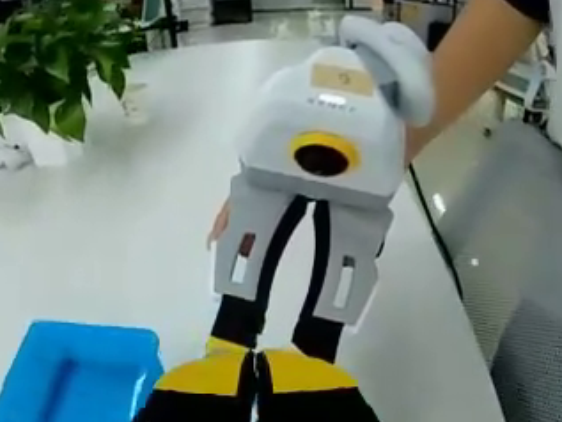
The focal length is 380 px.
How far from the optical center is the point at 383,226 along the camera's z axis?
7.37 inches

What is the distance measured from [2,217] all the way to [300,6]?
21.016ft

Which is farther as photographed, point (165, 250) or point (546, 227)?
point (165, 250)

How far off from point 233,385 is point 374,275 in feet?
0.346

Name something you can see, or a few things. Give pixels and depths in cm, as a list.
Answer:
- potted plant (41, 66): 45.7 cm

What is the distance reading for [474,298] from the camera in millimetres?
365

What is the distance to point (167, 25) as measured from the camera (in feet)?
5.464

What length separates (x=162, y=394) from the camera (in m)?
0.082

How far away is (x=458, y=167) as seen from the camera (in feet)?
7.167

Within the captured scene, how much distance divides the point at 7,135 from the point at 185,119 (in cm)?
39.4

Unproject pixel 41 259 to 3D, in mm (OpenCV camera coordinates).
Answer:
(-306, 68, 410)

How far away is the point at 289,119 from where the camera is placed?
0.143m

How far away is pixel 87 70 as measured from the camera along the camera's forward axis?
54.6cm

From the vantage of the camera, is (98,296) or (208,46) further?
(208,46)

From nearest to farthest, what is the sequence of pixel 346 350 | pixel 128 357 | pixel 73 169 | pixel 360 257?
pixel 360 257
pixel 128 357
pixel 346 350
pixel 73 169

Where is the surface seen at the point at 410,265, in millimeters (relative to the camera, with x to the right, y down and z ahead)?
(143, 61, 394)

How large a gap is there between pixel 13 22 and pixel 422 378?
80.1 cm

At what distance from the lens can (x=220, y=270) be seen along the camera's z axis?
0.181 meters
